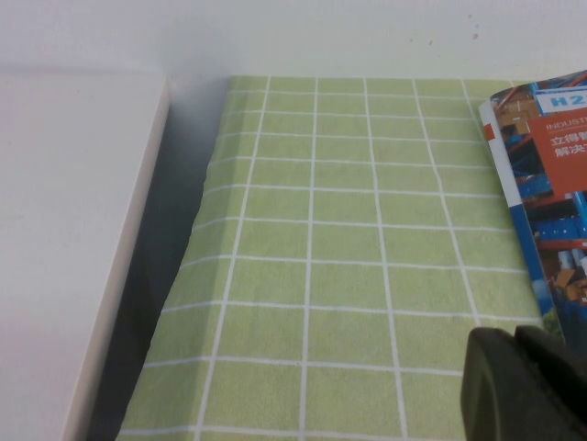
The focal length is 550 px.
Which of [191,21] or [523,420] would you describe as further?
[191,21]

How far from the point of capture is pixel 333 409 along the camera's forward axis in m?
0.28

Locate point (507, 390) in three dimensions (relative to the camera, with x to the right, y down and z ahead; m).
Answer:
(0.033, 0.025, 0.085)

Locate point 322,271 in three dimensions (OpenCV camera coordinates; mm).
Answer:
(21, 27, 351)

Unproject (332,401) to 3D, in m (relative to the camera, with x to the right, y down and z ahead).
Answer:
(0.022, 0.088, 0.283)

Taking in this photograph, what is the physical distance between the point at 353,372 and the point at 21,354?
188 millimetres

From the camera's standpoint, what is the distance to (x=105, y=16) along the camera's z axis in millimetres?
507

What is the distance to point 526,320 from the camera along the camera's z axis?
1.057ft

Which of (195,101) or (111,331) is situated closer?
(111,331)

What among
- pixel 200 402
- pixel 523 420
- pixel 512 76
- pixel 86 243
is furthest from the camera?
pixel 512 76

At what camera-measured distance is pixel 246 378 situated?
294 millimetres

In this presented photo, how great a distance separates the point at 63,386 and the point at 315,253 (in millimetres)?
167

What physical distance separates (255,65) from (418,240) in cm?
26.1

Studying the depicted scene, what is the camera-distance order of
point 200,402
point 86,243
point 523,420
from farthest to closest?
point 86,243
point 200,402
point 523,420

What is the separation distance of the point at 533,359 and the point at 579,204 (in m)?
0.30

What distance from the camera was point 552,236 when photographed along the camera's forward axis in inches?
13.73

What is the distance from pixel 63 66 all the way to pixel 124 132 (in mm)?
117

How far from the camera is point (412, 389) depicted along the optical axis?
0.29 metres

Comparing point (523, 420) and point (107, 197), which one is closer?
point (523, 420)

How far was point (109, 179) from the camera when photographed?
442 millimetres

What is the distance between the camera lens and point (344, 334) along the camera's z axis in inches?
12.37

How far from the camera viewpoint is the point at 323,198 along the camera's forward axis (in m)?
0.41

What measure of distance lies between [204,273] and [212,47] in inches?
10.12
